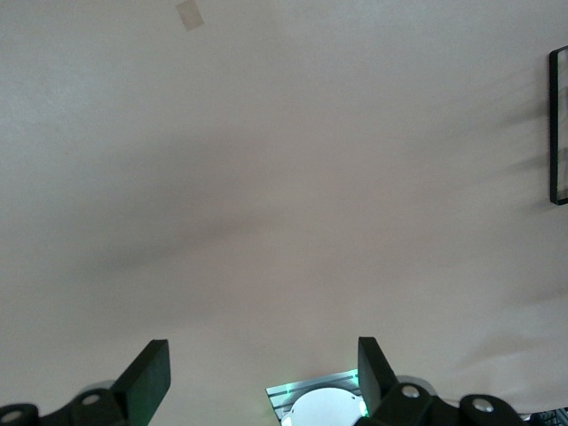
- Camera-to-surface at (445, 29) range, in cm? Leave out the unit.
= 42.8
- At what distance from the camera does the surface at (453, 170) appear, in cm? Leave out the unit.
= 50.6
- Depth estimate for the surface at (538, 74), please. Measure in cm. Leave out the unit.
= 45.4
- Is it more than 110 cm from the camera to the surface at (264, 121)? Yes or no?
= No
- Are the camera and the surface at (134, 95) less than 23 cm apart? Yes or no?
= No
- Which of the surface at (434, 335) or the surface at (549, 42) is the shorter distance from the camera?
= surface at (549, 42)
